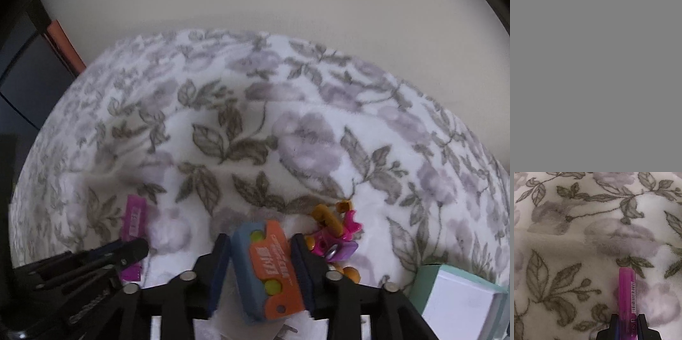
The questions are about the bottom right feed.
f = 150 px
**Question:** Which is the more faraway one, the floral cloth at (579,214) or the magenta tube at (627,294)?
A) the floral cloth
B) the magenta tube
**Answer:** A) the floral cloth

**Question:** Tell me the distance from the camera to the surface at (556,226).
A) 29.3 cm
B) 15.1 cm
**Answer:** B) 15.1 cm

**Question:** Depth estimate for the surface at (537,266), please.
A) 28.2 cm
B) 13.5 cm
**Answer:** B) 13.5 cm

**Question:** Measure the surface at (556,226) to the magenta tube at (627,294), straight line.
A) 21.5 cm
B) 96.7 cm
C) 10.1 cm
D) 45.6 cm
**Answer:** C) 10.1 cm

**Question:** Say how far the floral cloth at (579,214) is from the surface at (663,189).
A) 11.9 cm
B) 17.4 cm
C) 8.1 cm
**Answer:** A) 11.9 cm

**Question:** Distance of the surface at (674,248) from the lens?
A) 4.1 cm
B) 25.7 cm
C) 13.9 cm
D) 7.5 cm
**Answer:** C) 13.9 cm

